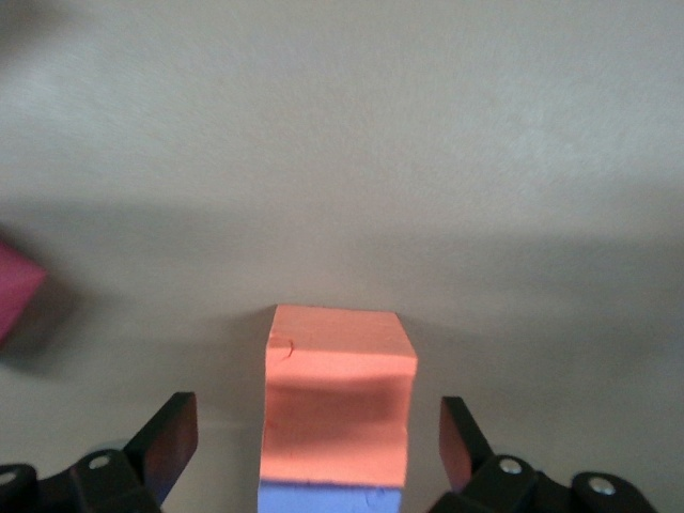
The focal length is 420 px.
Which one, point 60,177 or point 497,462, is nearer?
point 497,462

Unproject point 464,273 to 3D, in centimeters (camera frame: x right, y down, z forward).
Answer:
(6.3, 0.6, 21.9)

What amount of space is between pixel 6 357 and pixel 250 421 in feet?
0.434

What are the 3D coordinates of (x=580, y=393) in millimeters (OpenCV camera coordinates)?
(136, 77, 237)

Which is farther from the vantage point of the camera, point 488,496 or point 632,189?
point 632,189

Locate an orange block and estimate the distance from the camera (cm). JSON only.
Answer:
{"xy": [337, 389], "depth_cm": 16.5}

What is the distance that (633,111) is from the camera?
20.7 centimetres

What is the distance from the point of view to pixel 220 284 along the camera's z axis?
0.214 metres

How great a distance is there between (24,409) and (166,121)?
174mm

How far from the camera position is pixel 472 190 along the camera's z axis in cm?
21.1

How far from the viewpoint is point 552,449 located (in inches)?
9.59

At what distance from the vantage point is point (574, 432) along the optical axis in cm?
24.2

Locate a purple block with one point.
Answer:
[332,499]

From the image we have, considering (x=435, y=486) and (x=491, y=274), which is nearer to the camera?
(x=491, y=274)

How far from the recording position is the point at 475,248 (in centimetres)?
21.7

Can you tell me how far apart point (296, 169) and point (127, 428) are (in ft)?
0.558

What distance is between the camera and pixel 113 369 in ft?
0.724

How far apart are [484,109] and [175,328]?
0.193 m

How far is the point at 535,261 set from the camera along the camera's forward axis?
0.722ft
